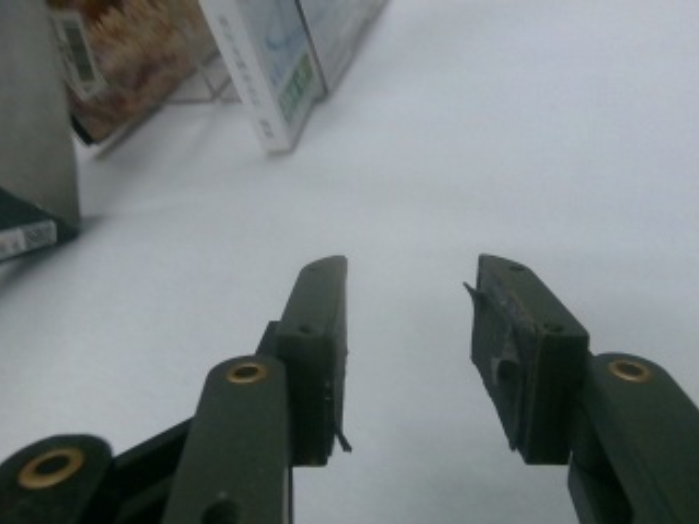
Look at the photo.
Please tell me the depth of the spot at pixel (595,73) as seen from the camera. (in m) Looks like 0.228 meters.
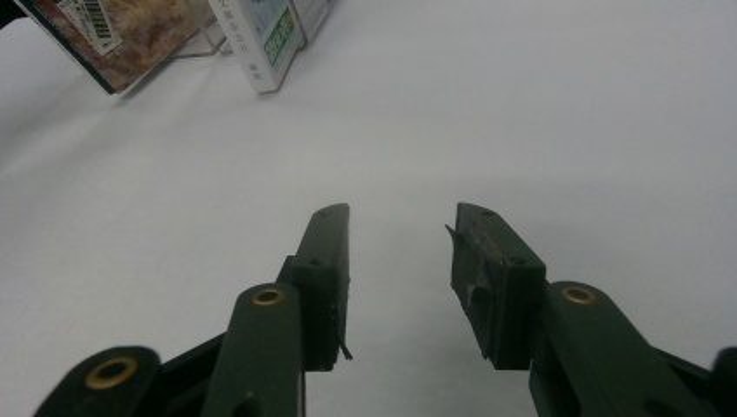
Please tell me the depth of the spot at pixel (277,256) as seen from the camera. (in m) Looks like 0.163 meters.
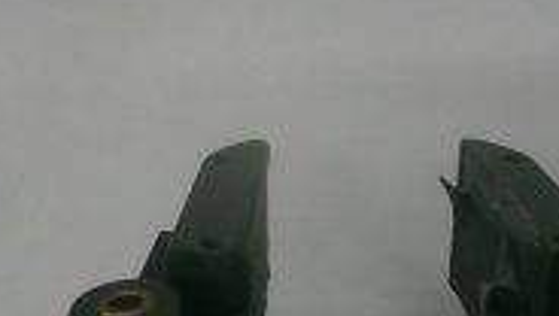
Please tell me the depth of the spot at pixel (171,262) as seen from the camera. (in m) Looks like 0.077 meters.
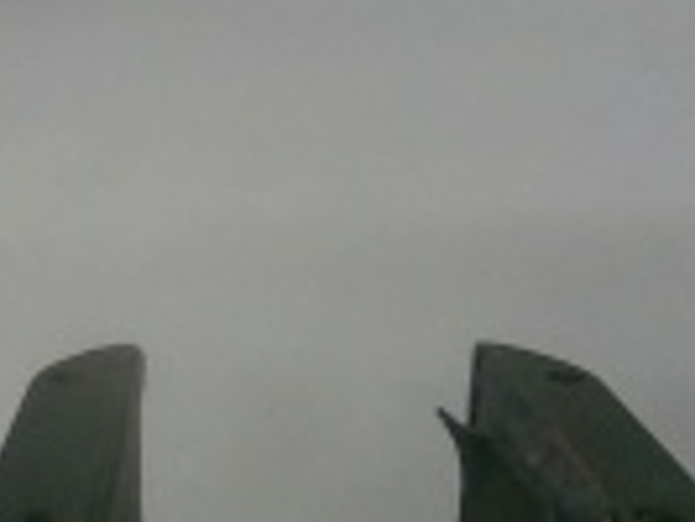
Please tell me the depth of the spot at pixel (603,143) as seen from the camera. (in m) Looks like 0.166 meters.
